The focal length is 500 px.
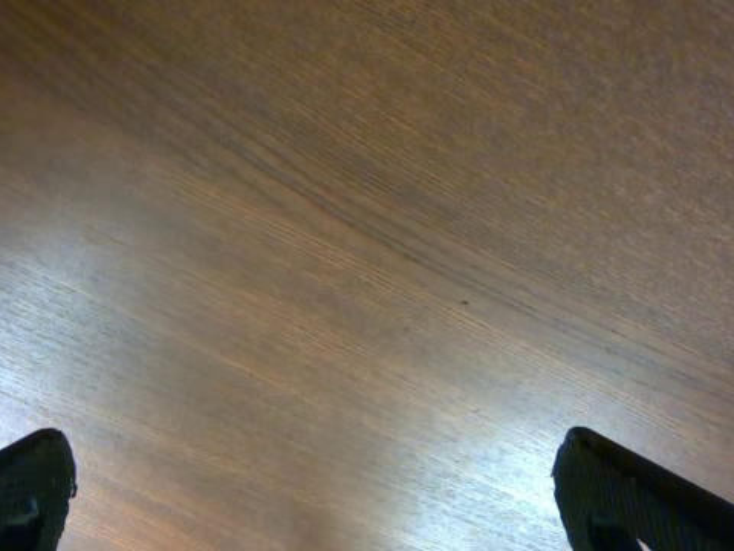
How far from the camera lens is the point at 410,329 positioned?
28.6cm

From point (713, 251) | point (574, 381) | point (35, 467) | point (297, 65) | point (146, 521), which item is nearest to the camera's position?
point (35, 467)

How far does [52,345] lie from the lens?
0.945ft

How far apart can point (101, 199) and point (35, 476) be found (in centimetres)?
21.6

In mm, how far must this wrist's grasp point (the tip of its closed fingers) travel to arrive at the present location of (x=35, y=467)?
48

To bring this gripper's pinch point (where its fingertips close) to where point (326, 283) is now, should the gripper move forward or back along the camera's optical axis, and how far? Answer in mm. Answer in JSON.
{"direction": "forward", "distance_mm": 182}

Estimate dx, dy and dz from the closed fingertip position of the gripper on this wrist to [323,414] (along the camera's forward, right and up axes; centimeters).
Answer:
(21.0, -1.7, -5.1)

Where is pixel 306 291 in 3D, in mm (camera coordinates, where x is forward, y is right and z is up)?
(278, -34, -9)

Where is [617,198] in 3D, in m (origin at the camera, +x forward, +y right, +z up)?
(0.262, 0.125, 0.039)

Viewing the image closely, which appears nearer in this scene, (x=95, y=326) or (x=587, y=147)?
(x=587, y=147)

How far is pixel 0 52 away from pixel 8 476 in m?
0.25

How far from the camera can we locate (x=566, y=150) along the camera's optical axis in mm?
254

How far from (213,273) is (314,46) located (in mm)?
130

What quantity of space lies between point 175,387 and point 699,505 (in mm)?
284

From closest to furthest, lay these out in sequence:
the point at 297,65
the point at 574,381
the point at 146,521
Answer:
the point at 297,65, the point at 574,381, the point at 146,521

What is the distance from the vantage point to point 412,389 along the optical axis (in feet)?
0.98

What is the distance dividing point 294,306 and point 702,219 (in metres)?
0.22

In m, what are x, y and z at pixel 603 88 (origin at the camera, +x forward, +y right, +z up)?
(0.245, 0.111, 0.089)

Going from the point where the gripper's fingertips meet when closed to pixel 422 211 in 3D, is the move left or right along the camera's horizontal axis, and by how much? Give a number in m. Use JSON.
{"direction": "right", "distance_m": 0.039}

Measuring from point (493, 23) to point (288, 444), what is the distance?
0.853 feet

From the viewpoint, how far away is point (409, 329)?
28.6cm

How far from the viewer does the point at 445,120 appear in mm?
249

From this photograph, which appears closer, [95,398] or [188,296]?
[188,296]

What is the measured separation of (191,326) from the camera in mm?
285

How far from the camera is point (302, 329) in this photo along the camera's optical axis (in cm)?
28.5

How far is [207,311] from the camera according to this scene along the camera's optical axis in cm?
28.1

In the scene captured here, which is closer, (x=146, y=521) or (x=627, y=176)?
(x=627, y=176)
